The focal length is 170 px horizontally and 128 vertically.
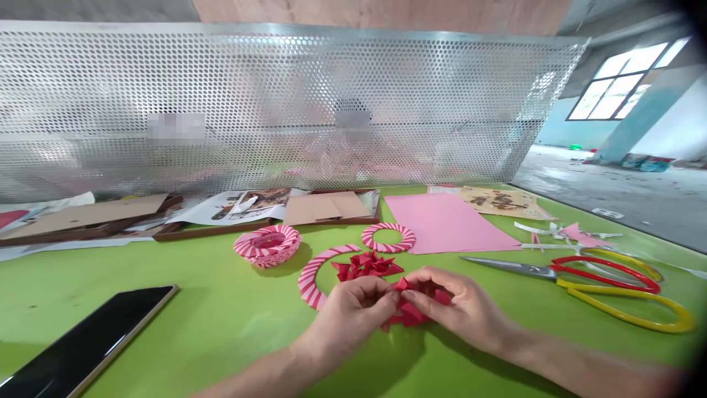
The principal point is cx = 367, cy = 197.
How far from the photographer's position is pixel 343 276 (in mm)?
263

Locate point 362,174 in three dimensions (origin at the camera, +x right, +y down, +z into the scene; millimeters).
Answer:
(-23, -132, 769)

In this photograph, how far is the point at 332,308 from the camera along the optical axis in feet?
0.53

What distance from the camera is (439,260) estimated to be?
0.985 ft

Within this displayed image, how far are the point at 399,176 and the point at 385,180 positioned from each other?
7.4 centimetres

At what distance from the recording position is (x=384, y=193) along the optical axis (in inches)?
22.63

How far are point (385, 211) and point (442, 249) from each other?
192 millimetres

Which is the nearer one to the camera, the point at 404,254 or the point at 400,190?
the point at 404,254

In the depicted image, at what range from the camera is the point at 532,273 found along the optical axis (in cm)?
26.3

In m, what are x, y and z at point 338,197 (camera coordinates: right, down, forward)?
(-0.085, 0.001, 0.517)

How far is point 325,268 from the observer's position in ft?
0.95

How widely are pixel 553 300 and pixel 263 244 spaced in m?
0.45

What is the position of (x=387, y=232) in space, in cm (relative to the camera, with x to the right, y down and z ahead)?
(4.4, 10.3, 37.7)

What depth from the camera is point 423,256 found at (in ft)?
1.02

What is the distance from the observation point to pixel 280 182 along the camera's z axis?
631mm

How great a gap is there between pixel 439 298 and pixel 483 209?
13.91 inches

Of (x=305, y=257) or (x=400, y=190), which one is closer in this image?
(x=305, y=257)

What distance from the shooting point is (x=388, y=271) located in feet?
0.90

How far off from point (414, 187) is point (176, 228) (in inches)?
26.47

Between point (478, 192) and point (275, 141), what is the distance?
1104mm
